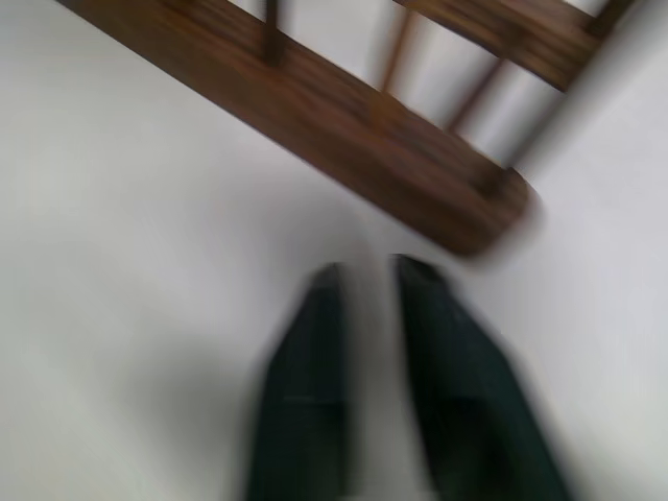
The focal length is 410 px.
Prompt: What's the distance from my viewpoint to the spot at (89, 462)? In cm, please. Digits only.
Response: 8.6

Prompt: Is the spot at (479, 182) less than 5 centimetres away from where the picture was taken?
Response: No

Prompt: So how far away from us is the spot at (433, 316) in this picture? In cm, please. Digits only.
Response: 7.1

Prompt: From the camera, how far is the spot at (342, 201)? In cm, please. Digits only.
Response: 11.9

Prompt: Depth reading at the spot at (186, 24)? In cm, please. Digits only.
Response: 12.4

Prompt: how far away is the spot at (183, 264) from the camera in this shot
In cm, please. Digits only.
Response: 10.8

